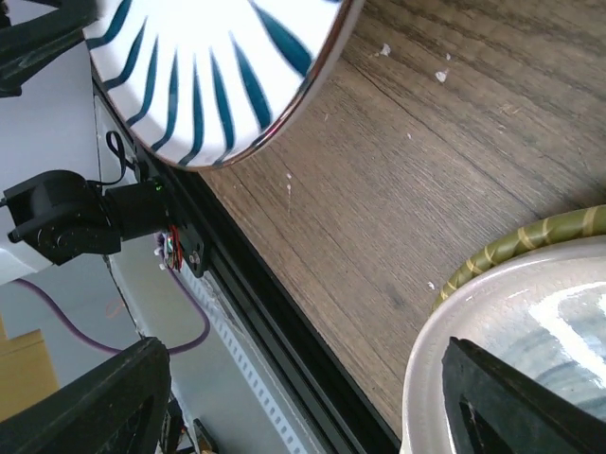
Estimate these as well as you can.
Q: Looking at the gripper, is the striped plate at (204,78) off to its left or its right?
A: left
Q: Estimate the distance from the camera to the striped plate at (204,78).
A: ~16.3 centimetres
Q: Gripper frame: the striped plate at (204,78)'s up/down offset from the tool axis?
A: up: 6.2 centimetres
